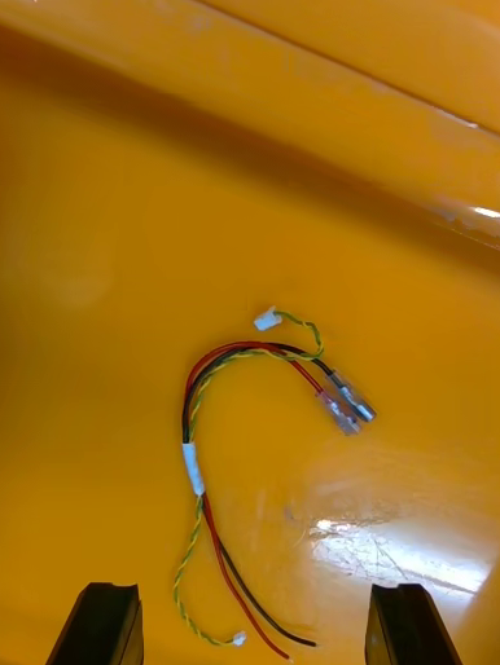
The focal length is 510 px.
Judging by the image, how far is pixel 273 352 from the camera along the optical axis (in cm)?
17.8

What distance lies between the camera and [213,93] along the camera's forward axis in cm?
9.3

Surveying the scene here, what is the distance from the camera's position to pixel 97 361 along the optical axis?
0.184 m

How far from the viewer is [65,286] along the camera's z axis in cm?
17.5

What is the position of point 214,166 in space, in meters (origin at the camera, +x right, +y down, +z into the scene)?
(-0.011, -0.051, 0.159)

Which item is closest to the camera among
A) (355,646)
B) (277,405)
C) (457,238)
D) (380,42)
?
(380,42)

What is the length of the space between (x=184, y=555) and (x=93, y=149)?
162mm

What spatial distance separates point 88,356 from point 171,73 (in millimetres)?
115

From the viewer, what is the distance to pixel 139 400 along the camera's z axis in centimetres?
18.8

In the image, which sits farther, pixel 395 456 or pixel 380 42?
pixel 395 456

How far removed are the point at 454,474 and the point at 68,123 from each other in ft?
0.598

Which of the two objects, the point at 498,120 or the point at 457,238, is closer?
the point at 498,120

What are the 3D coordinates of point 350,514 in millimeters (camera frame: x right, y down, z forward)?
(40, 73, 202)

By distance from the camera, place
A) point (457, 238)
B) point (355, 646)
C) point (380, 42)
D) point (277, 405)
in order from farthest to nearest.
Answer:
point (355, 646) > point (277, 405) > point (457, 238) > point (380, 42)

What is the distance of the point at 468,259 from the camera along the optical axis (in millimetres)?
164

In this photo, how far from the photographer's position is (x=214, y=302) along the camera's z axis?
17.4 centimetres

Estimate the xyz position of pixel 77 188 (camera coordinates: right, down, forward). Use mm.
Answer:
(-54, -45, 163)

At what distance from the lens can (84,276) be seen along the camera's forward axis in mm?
173

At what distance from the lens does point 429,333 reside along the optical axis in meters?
0.174

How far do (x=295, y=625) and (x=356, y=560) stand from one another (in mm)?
46

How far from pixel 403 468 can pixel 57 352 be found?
136 mm

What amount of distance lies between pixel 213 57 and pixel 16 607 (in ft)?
0.802

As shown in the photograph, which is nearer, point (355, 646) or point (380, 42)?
point (380, 42)
